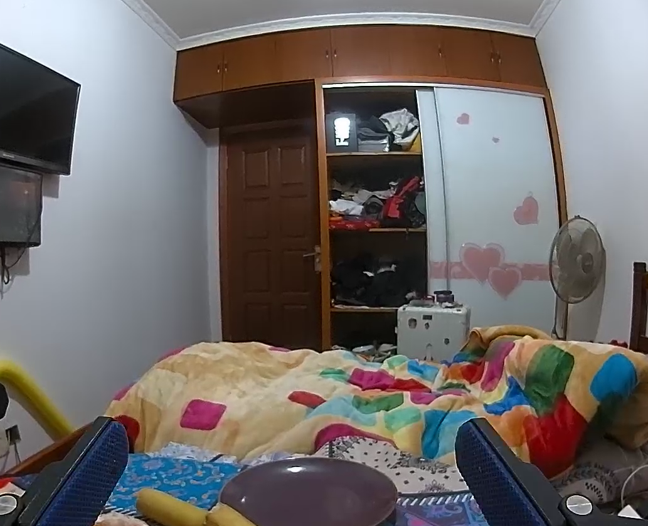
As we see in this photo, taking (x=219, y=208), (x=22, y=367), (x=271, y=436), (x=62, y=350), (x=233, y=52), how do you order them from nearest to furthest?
1. (x=271, y=436)
2. (x=22, y=367)
3. (x=62, y=350)
4. (x=233, y=52)
5. (x=219, y=208)

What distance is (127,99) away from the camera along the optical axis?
6.170ft

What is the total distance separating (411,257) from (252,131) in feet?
5.39

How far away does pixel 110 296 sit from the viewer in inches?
68.48

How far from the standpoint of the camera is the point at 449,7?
207.4 cm

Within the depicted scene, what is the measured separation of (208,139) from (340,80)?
1.30 metres

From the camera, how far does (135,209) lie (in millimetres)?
2005

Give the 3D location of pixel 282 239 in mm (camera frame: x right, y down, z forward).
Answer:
(-314, -184, 2961)

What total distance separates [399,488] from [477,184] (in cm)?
210.6

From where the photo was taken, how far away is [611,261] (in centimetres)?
159.5

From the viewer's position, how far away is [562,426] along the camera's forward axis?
1.898 feet

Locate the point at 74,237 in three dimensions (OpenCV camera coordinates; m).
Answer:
(-1.110, -0.150, 1.492)

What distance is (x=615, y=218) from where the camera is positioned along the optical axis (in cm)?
153.8

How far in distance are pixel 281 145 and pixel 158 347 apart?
5.879ft

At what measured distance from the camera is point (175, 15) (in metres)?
2.07

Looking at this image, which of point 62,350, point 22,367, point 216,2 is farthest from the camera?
point 216,2

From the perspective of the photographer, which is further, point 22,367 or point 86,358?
point 86,358

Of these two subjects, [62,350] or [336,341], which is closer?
[62,350]

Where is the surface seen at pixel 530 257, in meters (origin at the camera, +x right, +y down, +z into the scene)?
(1.250, -0.065, 2.120)

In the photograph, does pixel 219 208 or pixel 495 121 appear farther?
pixel 219 208

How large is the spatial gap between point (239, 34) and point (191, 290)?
190.7cm

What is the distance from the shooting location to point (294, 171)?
9.732 feet

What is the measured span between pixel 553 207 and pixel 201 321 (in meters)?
2.62
